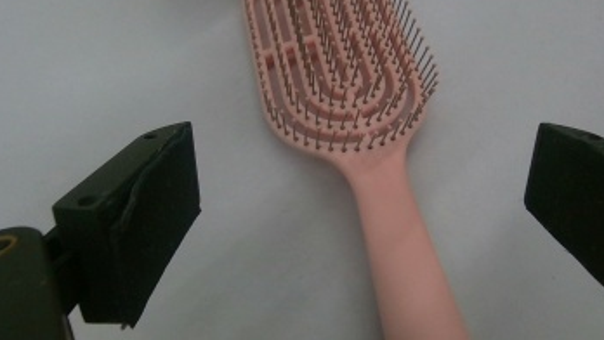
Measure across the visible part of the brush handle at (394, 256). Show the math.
Real size ≈ 2.2 cm
Opposite edges: (370, 265), (431, 244)
Size in the image = √((431 - 370)² + (265 - 244)²) = 65 px
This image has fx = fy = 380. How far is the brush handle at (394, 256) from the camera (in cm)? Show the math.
Distance = focal length · real size / size in the image = 380 · 2.2 / 65 = 12.9 cm
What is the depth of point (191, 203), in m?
0.092
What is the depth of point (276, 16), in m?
0.184
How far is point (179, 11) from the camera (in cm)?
19.0
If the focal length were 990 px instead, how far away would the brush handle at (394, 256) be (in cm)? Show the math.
Distance = focal length · real size / size in the image = 990 · 2.2 / 65 = 33.5 cm
